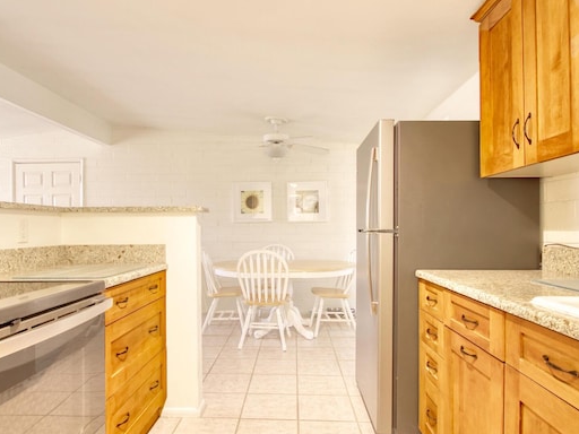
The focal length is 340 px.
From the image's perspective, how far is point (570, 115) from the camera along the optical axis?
1.15 meters

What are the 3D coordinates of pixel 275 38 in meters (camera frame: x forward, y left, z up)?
(2.07, 0.09, 1.07)

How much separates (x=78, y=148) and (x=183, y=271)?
3.34 meters

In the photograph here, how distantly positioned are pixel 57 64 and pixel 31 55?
0.53ft

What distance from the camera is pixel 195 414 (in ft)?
6.34

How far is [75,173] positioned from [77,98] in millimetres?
1328

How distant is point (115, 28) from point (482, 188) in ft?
7.28

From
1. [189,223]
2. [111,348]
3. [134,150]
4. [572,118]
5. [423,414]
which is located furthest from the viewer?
[134,150]

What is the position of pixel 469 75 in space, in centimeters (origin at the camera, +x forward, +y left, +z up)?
(245, -125, 99)

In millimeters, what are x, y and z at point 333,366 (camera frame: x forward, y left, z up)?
(2647, -334, -1166)

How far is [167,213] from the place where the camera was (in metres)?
1.92

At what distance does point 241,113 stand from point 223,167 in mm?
1032

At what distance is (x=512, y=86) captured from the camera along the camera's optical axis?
57.0 inches

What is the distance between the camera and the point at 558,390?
83cm

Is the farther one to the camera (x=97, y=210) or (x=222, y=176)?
(x=222, y=176)

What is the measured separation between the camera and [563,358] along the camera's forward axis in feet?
2.72

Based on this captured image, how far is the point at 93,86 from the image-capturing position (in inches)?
116

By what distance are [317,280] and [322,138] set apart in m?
1.80

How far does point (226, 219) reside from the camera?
4347 mm

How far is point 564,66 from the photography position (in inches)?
45.9

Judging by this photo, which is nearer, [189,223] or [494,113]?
[494,113]

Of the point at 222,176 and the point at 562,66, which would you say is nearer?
the point at 562,66

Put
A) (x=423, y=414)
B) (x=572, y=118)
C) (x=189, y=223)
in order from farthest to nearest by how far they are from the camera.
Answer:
(x=189, y=223) > (x=423, y=414) > (x=572, y=118)
